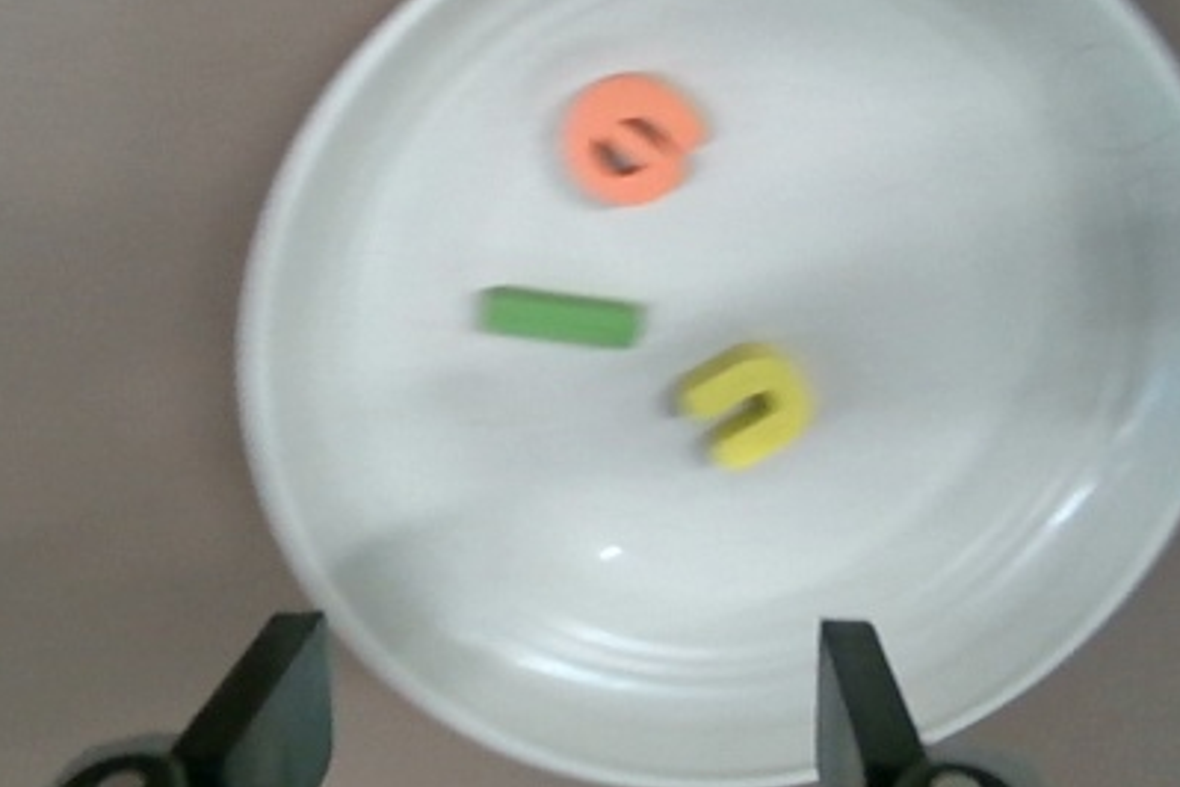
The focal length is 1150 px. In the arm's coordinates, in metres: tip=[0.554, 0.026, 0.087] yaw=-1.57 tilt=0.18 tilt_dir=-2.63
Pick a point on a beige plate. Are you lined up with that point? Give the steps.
Beige plate: pixel (737, 315)
Going straight down, the gripper lands at: (563, 421)
Error right in the picture ~ 0.038 m
Error up in the picture ~ 0.023 m
Picture right, in the arm's axes = (cos(yaw), sin(yaw)) = (cos(-1.57), sin(-1.57)) = (0.001, -1.000)
Picture up, in the arm's axes = (-sin(yaw), cos(yaw)) = (1.000, 0.001)
Move = error right * picture right + error up * picture up = 0.038 * (0.001, -1.000) + 0.023 * (1.000, 0.001) = (0.023, -0.038) m
Goal = tip + move = (0.554, 0.026) + (0.023, -0.038) = (0.577, -0.012) m
Distance to move = sqrt(0.023**2 + (-0.038)**2) = 0.044 m
Lined up (within 0.02 m)? 0.044 >= 0.02, so no
